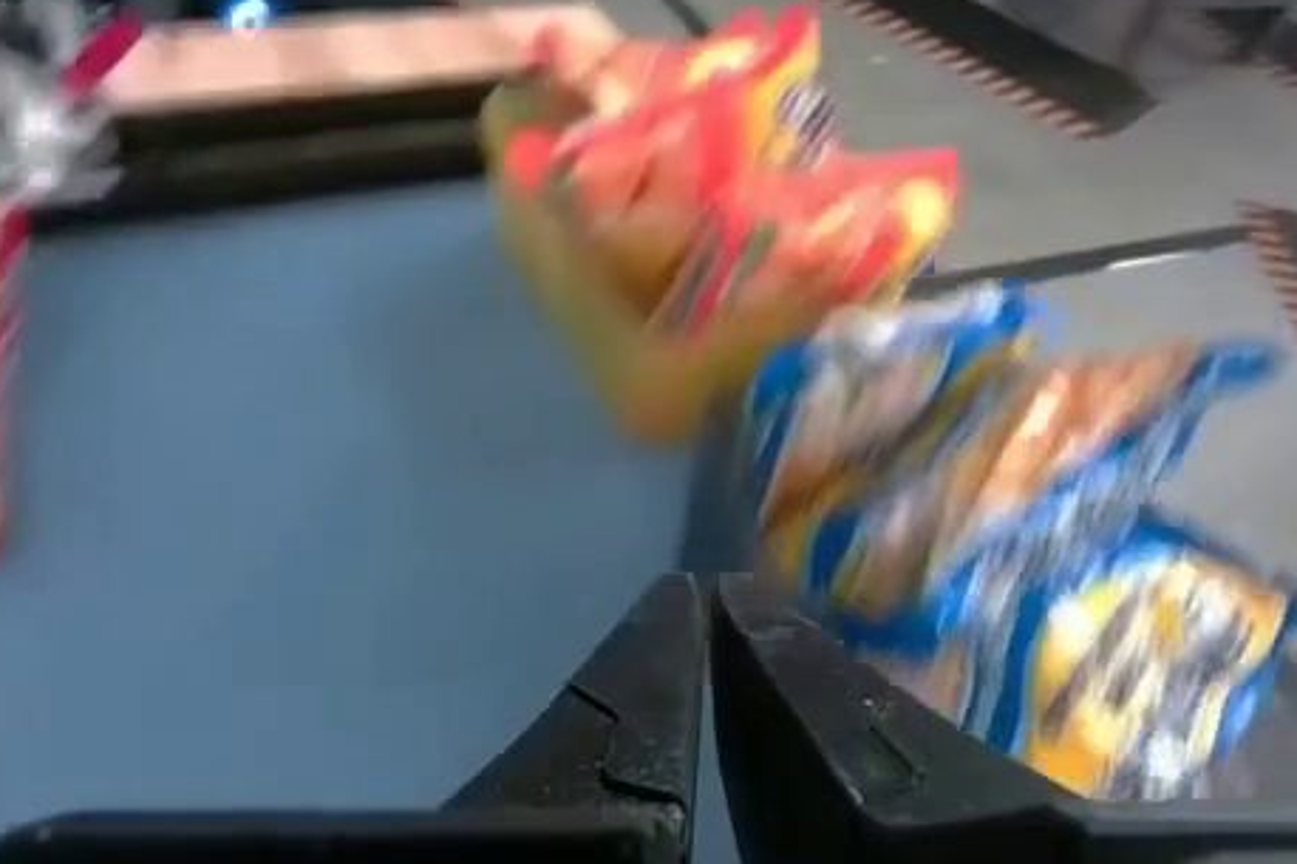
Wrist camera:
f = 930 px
Ignore everything else; how wide is the blue-and-yellow noodle packet near column 862, row 389? Reply in plain English.

The estimated width of the blue-and-yellow noodle packet near column 862, row 389 is 4.7 cm.

How wide must the gripper open to fit around the red-and-yellow Maruchan packet near column 819, row 233? Reply in plain English.

From the image, the width of the red-and-yellow Maruchan packet near column 819, row 233 is estimated at 4.8 cm.

Which is farther away in this picture, the blue-and-yellow noodle packet near column 862, row 389 or the red-and-yellow Maruchan packet near column 819, row 233? Reply in plain English.

Checking the blue-and-yellow noodle packet near column 862, row 389 against the red-and-yellow Maruchan packet near column 819, row 233, the farther from the camera turns out to be the red-and-yellow Maruchan packet.

